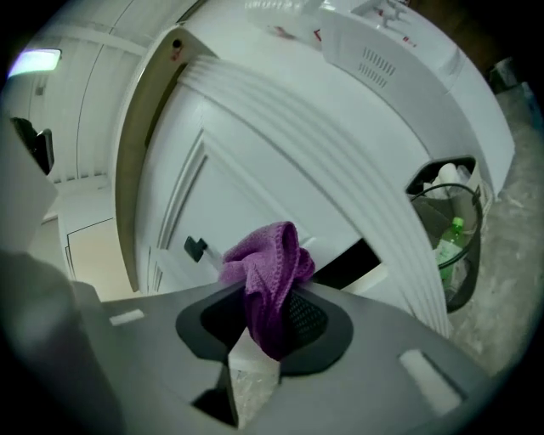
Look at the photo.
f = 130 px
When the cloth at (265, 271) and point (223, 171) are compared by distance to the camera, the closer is the cloth at (265, 271).
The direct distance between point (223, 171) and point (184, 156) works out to seven centimetres.
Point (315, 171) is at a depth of ten centimetres.
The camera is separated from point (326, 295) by seven centimetres.
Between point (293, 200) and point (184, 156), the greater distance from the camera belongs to point (184, 156).
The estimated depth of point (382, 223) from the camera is nine centimetres.
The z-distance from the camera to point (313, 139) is nine centimetres.
